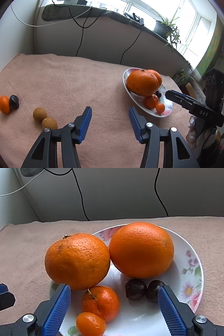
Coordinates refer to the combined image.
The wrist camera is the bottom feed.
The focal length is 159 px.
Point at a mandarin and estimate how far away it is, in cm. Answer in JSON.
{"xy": [100, 302], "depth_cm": 14.5}
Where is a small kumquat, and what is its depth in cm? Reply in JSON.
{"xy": [90, 325], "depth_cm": 12.3}
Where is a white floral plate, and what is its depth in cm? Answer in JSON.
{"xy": [192, 264], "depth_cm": 15.7}
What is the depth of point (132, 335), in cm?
12.8
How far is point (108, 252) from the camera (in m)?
0.171
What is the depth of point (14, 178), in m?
0.475
